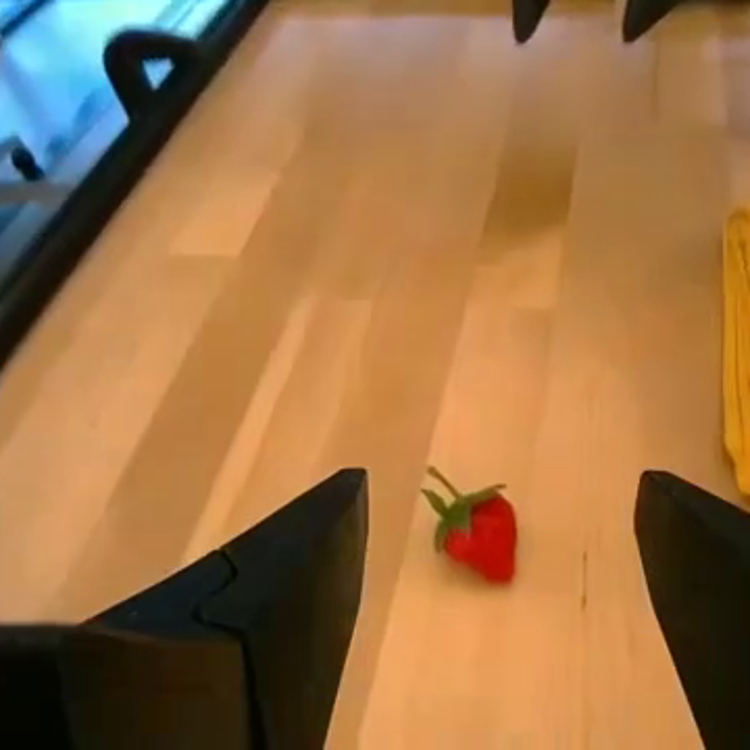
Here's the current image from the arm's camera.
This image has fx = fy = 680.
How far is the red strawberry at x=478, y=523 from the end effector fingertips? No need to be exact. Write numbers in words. sixteen centimetres
